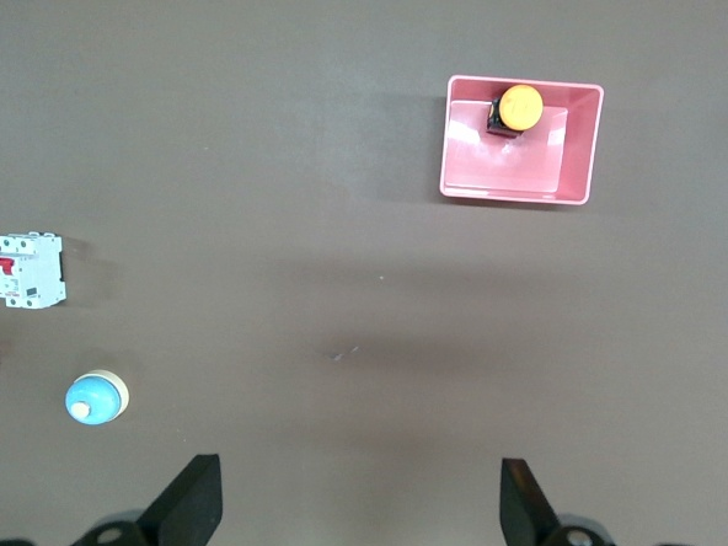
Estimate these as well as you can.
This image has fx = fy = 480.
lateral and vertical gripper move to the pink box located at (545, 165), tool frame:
17.7 cm right and 16.2 cm up
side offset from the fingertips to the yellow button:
12.7 cm right
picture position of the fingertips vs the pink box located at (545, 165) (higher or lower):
lower
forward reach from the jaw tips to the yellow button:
29.5 cm
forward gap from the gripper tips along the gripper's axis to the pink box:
37.6 cm
